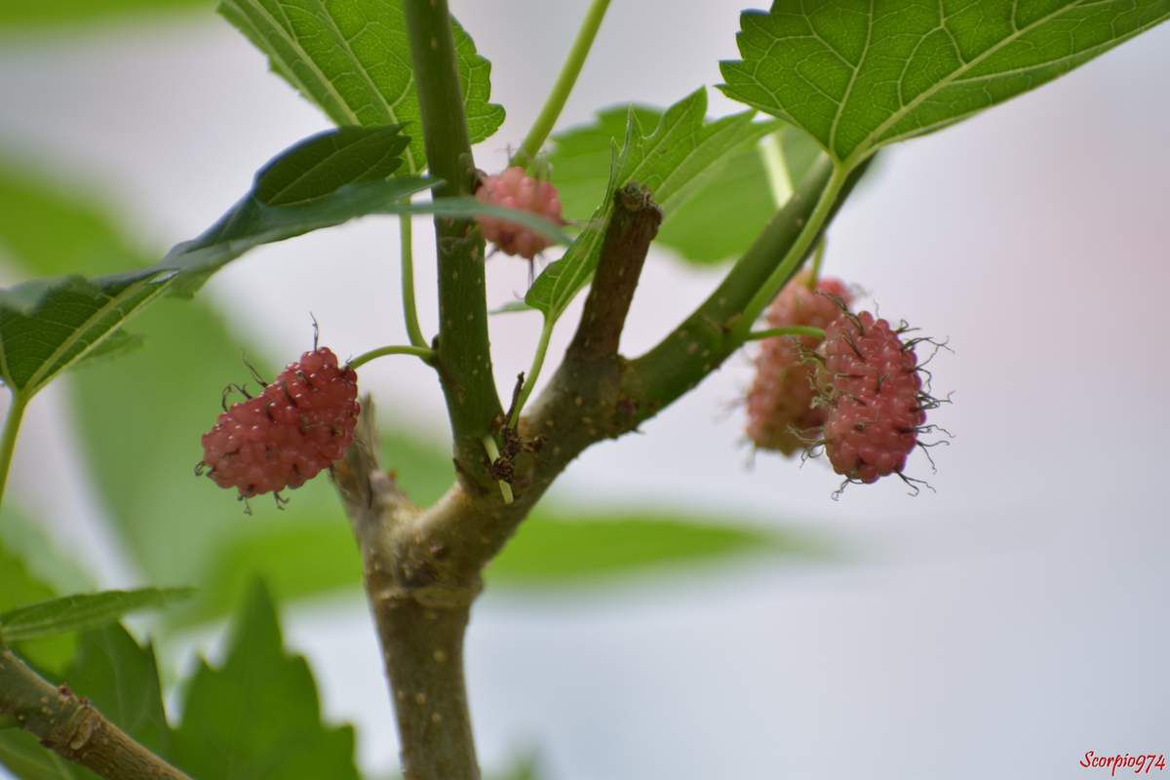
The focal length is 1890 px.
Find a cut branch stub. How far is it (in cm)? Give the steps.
Location: (615, 274)
Edges: (590, 358), (643, 187)
Span in pixels = √((643 - 590)² + (358 - 187)²) = 179 px
Physical span ≈ 2.0 cm
Depth = focal length · physical span / span in pixels = 1890 · 2.0 / 179 = 21.1 cm
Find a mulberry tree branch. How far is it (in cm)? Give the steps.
Location: (736, 298)
Edges: (633, 422), (865, 163)
Span in pixels = √((865 - 633)² + (422 - 163)²) = 348 px
Physical span ≈ 4.1 cm
Depth = focal length · physical span / span in pixels = 1890 · 4.1 / 348 = 22.3 cm
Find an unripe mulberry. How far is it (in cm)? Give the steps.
Location: (791, 368)
Edges: (772, 449), (807, 276)
Span in pixels = √((807 - 772)² + (449 - 276)²) = 177 px
Physical span ≈ 2.3 cm
Depth = focal length · physical span / span in pixels = 1890 · 2.3 / 177 = 24.6 cm
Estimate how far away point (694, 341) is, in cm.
22.0
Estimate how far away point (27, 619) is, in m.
0.203
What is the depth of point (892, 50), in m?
0.209
